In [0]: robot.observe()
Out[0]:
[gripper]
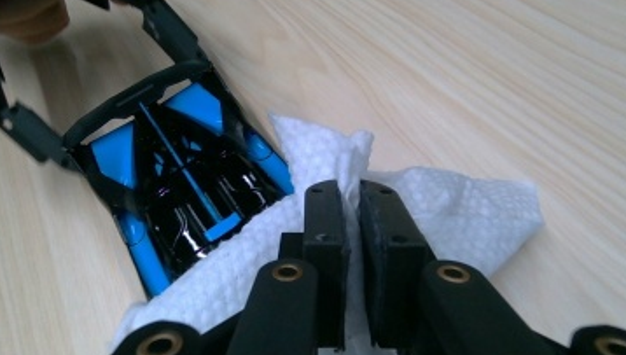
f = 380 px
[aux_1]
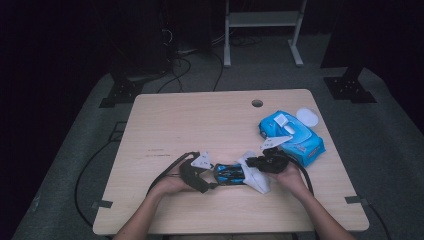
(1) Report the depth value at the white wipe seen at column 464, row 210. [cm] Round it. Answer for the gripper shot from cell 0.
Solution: 10 centimeters
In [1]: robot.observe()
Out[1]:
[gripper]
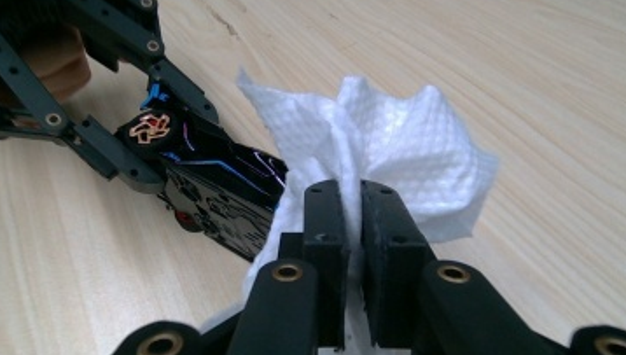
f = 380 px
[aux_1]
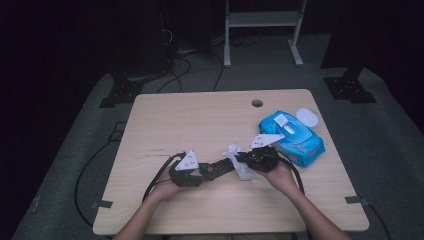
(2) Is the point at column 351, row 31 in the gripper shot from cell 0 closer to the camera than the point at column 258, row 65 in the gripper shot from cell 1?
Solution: yes
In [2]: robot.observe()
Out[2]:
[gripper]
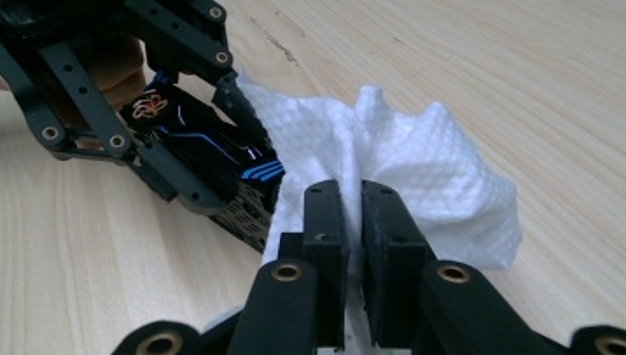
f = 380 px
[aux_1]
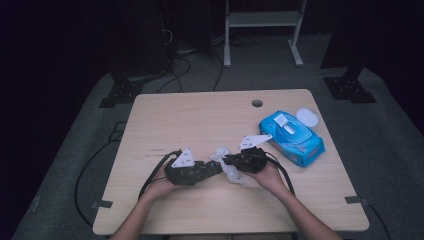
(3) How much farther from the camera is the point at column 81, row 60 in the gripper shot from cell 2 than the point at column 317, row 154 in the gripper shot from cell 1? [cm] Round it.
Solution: 5 centimeters
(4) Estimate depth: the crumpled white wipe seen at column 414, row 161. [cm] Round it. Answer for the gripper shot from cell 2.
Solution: 11 centimeters
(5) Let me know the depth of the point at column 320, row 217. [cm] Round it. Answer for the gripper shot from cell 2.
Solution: 8 centimeters
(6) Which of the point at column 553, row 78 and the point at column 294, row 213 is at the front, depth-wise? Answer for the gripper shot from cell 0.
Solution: the point at column 294, row 213
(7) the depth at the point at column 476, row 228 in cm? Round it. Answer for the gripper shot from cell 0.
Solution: 10 centimeters
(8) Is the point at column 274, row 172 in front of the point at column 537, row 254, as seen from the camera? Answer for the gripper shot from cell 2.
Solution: yes
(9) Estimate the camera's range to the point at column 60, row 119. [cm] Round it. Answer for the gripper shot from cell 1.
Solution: 15 centimeters
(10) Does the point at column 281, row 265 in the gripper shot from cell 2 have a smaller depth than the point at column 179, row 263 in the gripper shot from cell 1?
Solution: yes
